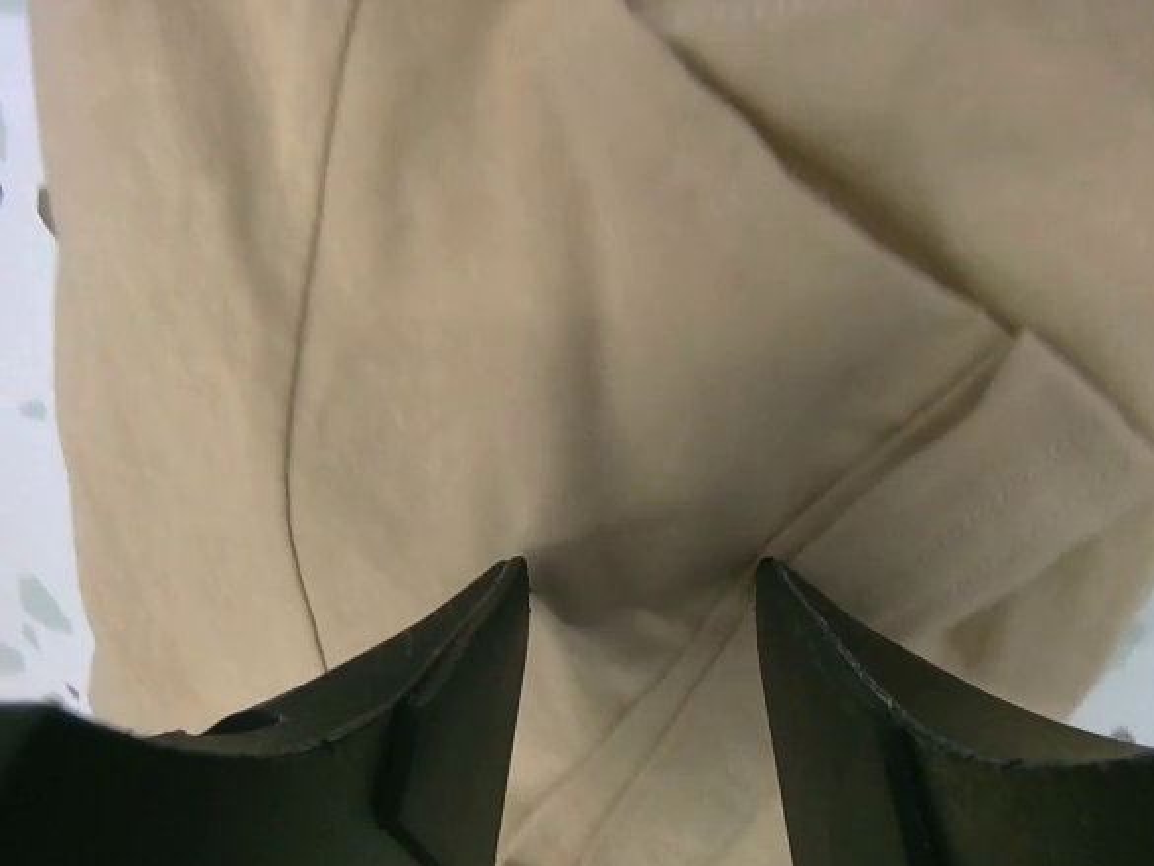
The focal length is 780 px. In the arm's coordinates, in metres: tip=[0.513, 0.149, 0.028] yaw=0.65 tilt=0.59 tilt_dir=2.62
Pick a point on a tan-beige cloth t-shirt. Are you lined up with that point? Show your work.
Tan-beige cloth t-shirt: at (646, 296)
Where the gripper would land: (640, 578)
Offset right in the picture ≈ 0.001 m
Offset up in the picture ≈ 0.053 m
Picture right, in the arm's axes = (cos(yaw), sin(yaw)) = (cos(0.65), sin(0.65)) = (0.796, 0.605)
Picture up, in the arm's axes = (-sin(yaw), cos(yaw)) = (-0.605, 0.796)
Move = offset right × picture right + offset up × picture up = 0.001 × (0.796, 0.605) + 0.053 × (-0.605, 0.796) = (-0.031, 0.043) m
New position = tip + move = (0.513, 0.149) + (-0.031, 0.043) = (0.482, 0.192) m
Distance to move = √((-0.031)² + 0.043²) = 0.053 m
Lined up (within 0.02 m)? 0.053 ≥ 0.02, so no
